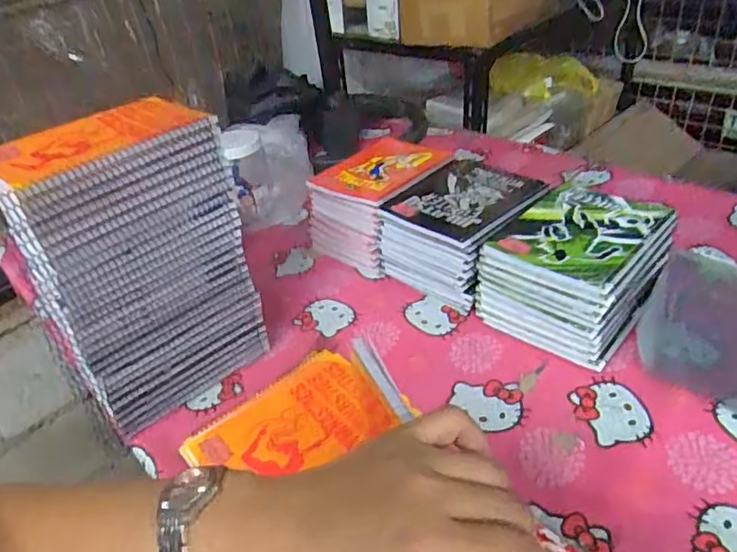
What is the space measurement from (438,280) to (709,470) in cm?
35.6

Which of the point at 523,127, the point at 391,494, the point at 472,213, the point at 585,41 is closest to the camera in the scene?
the point at 391,494

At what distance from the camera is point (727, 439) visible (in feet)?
1.806

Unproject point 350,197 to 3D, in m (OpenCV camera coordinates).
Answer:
(-0.027, -0.116, 0.822)

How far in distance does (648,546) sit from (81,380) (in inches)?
21.79

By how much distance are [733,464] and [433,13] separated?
89.4cm

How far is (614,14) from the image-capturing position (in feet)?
5.286

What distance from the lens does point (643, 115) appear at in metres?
1.742

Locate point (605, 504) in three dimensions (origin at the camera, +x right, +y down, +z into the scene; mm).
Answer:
(214, 206, 512)

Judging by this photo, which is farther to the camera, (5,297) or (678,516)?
(5,297)

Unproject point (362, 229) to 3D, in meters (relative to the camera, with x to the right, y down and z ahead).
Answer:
(-0.009, -0.069, 0.818)

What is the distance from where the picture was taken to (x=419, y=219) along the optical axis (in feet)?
2.410

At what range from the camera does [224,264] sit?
2.089ft

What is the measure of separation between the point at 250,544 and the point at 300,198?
2.568 ft

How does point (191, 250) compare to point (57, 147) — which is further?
point (191, 250)

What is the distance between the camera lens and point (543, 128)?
140.8 cm

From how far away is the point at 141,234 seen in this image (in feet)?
1.816

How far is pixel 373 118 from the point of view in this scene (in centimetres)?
132.1

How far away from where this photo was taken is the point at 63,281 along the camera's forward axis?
51.2cm

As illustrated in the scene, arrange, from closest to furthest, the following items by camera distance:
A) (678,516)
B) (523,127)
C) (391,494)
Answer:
(391,494) < (678,516) < (523,127)

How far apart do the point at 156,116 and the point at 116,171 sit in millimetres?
108

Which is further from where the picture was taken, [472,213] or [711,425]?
[472,213]

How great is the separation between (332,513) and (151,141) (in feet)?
1.382
